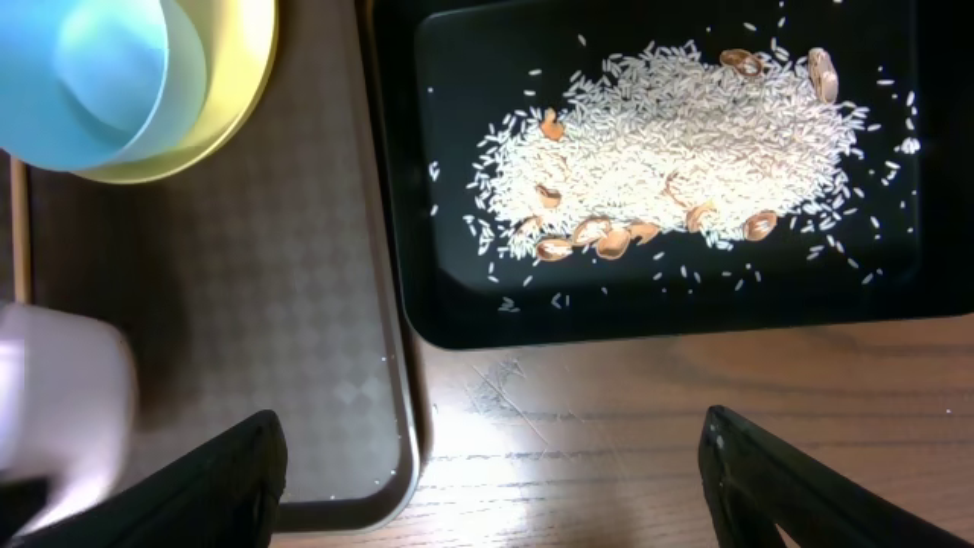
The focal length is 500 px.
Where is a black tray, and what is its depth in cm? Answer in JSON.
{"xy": [461, 47], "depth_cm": 26.7}
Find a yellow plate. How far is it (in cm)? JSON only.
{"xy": [235, 23], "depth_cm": 27.4}
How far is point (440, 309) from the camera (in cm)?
27.6
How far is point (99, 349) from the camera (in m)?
0.258
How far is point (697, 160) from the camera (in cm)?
25.1
